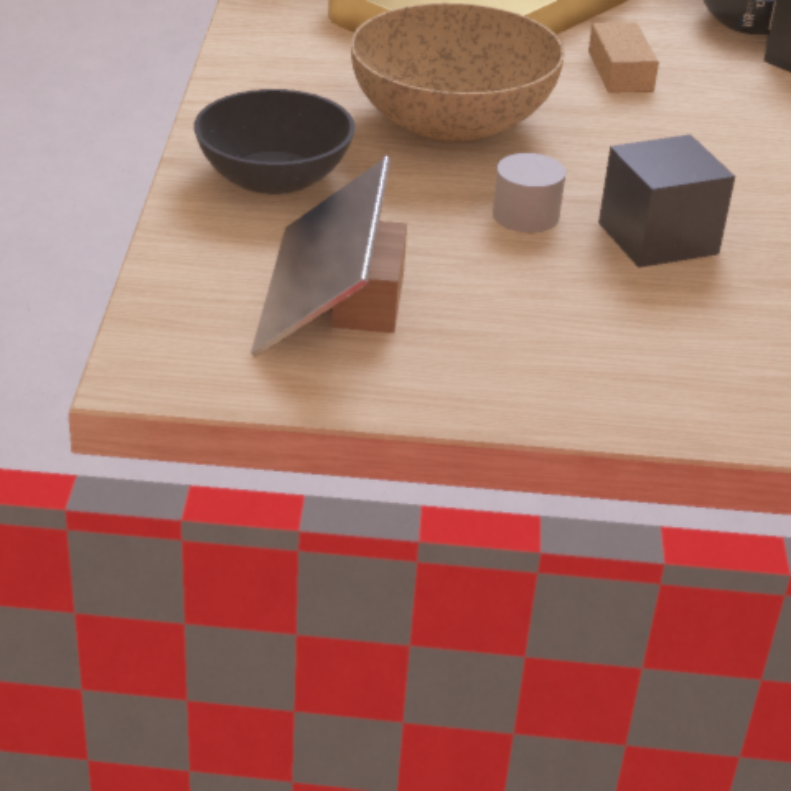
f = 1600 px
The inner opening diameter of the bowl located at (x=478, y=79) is 13.1cm.
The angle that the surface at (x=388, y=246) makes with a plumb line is 90°.
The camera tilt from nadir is 53°.
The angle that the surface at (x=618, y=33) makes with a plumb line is 90°.
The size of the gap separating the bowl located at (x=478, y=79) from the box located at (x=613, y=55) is 5.6cm.
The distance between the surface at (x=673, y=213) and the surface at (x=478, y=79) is 22.6cm.
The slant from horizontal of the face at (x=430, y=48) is 54°.
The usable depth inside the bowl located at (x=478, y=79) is 5.2cm.
